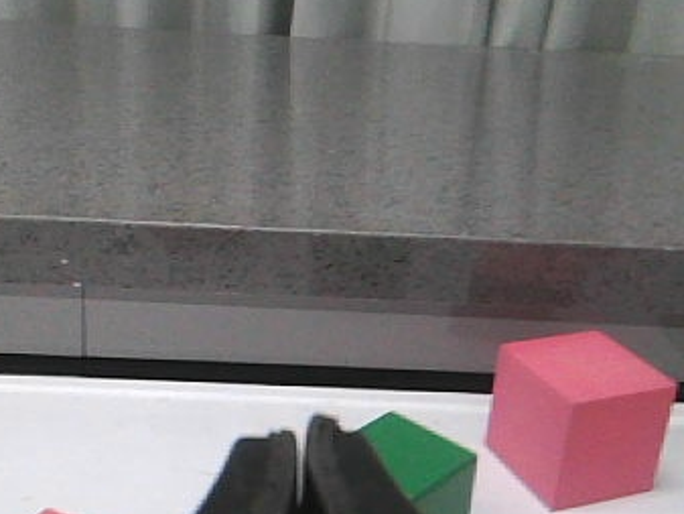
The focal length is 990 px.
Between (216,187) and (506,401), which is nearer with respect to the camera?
(506,401)

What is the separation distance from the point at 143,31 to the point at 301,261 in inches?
24.67

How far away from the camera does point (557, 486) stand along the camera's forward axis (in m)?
0.47

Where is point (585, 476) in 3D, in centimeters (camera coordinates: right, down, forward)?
(11.5, 10.4, 47.8)

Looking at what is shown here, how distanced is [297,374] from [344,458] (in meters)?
0.47

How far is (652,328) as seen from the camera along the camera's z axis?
0.56 meters

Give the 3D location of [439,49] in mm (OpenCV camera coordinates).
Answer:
(105, -224, 1086)

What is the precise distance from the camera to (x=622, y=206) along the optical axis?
0.60 metres

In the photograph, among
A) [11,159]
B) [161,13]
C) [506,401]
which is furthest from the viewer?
[161,13]

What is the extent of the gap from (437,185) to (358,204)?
0.07m

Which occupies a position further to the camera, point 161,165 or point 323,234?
point 161,165

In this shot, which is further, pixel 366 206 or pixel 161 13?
pixel 161 13

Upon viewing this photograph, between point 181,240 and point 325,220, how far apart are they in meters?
0.08

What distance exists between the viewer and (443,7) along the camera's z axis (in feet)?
3.65

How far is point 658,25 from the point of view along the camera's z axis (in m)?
1.18

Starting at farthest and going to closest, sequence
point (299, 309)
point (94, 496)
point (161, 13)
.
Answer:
point (161, 13)
point (299, 309)
point (94, 496)

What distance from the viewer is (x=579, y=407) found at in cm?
45.8

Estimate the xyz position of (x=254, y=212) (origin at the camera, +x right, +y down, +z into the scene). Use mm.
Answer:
(-49, -25, 552)

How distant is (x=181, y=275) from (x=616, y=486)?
246 millimetres

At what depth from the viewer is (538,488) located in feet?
1.59

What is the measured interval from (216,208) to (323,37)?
60.4cm

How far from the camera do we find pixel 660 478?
1.681 feet

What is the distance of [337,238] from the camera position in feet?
1.75
